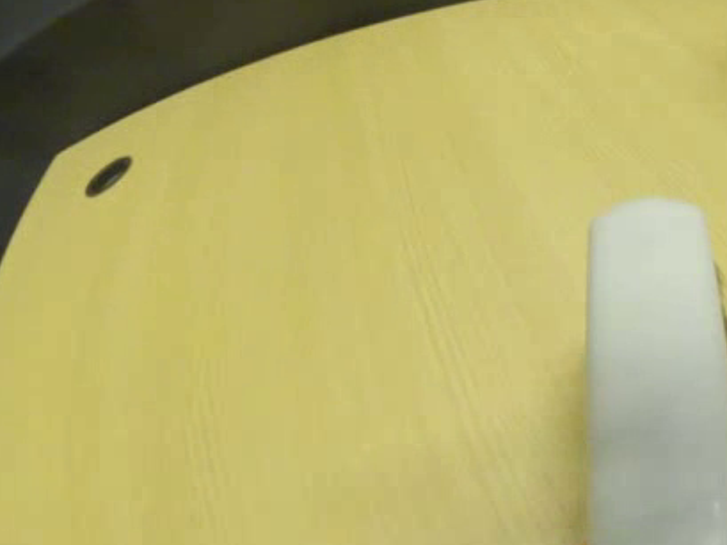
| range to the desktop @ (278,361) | 28.1 centimetres. |
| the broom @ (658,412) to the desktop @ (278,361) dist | 20.3 centimetres. |
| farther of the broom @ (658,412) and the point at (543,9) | The point at (543,9). |
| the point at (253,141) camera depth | 44.4 centimetres. |
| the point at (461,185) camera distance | 32.3 centimetres. |
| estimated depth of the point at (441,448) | 21.9 centimetres. |
